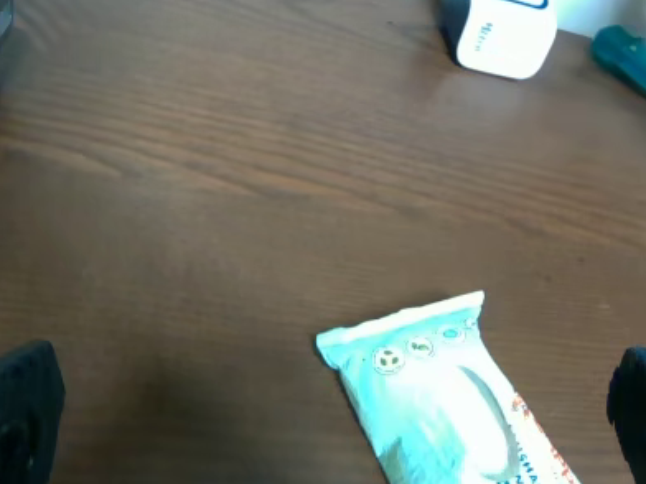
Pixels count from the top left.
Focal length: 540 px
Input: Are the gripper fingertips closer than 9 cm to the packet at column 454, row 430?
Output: No
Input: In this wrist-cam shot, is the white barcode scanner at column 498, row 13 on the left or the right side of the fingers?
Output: right
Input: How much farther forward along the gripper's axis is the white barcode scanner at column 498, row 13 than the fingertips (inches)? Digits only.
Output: 16.0
